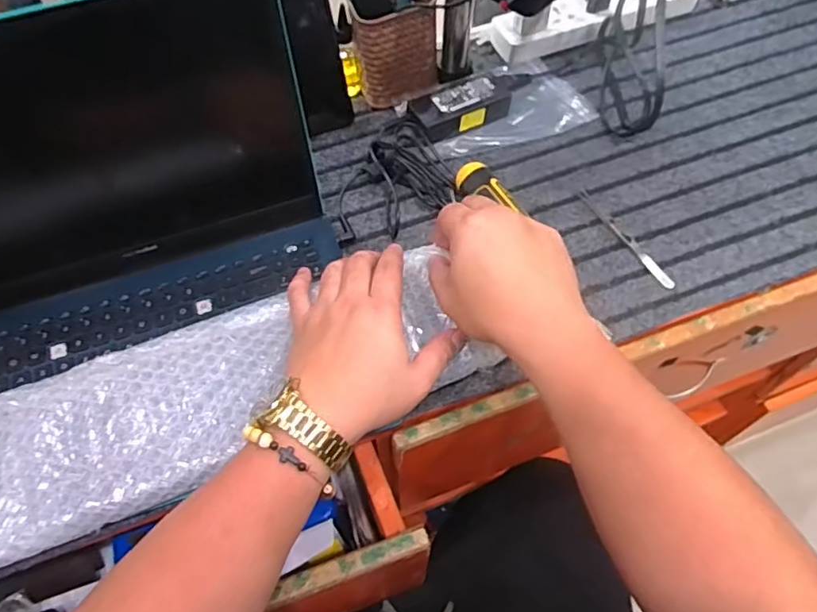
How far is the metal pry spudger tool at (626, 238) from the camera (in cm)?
57.3
